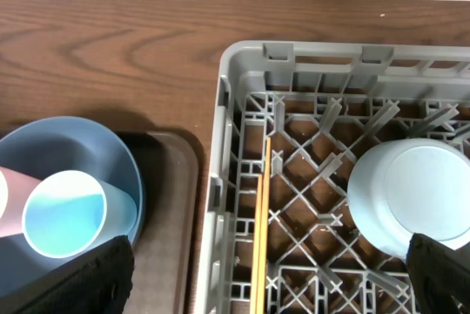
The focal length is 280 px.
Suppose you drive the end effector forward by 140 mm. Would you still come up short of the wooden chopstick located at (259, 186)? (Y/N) Y
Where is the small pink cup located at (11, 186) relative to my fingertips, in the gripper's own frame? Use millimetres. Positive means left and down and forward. [240, 65, 155]
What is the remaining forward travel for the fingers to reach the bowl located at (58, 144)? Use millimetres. 247
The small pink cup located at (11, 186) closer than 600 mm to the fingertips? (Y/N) Y
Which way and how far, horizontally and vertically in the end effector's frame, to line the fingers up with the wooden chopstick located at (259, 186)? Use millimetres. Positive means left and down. [6, 92]
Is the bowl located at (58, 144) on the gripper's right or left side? left
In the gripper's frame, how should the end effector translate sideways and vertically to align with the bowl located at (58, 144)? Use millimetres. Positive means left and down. [255, 60]
